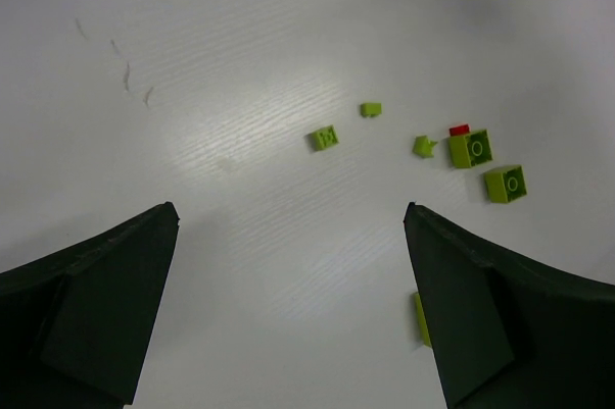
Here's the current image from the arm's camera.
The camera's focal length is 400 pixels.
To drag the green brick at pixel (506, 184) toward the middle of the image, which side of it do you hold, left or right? Left
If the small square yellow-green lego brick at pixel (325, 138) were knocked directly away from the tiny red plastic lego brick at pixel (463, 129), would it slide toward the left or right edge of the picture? Left
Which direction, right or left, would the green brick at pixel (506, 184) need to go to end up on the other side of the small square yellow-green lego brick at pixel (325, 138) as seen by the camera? Left
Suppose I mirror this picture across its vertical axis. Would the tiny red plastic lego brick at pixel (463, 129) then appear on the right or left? Left
